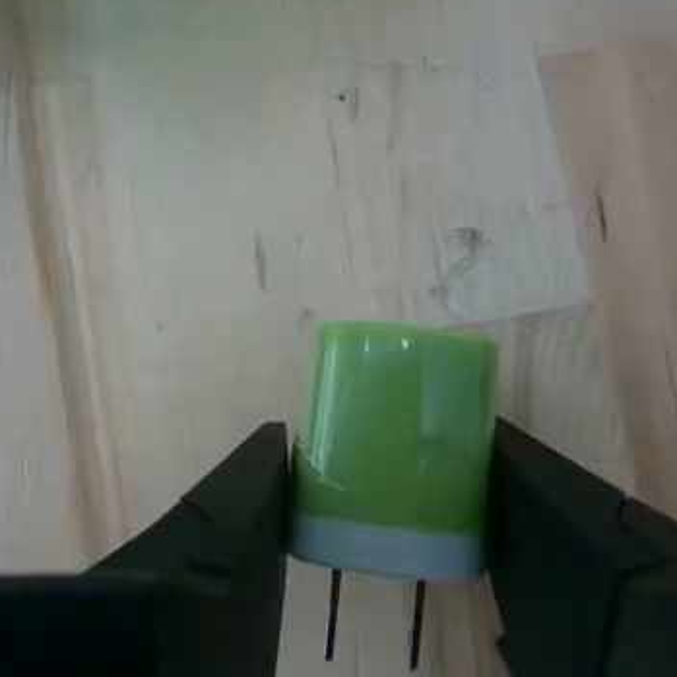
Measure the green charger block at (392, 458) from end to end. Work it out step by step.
True size ≈ 3.2 cm
Endpoints: (385, 572), (402, 326)
Size in pixels = √((402 - 385)² + (572 - 326)²) = 247 px
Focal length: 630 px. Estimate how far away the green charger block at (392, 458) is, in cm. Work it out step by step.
Depth = focal length · true size / size in pixels = 630 · 3.2 / 247 = 8.2 cm
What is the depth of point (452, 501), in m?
0.081
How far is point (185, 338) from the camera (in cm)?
11.6
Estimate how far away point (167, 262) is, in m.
0.118
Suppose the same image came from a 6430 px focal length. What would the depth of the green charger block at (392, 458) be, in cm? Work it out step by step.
Depth = focal length · true size / size in pixels = 6430 · 3.2 / 247 = 83.3 cm
